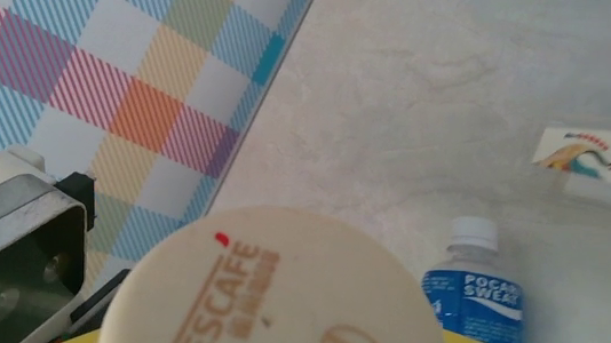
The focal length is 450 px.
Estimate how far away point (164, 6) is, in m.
0.640
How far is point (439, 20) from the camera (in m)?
0.460
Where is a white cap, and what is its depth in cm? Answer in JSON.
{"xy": [471, 231], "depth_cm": 30.6}
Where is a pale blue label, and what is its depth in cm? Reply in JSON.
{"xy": [477, 305], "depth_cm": 27.2}
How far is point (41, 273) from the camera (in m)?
0.135
